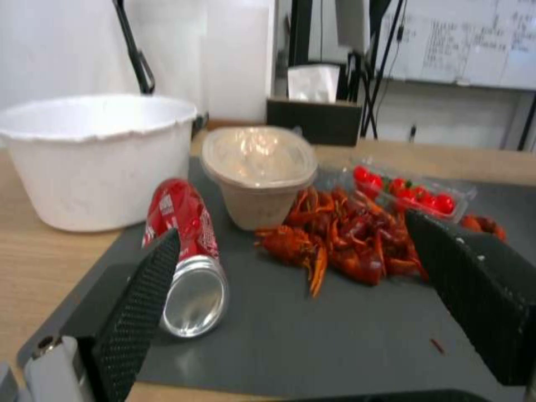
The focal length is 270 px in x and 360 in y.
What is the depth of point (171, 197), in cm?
27.2
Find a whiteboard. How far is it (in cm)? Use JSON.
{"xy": [462, 42], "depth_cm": 223.9}
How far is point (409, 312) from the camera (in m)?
0.24
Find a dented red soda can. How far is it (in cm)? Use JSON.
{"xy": [177, 207], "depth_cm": 26.0}
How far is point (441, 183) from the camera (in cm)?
51.1
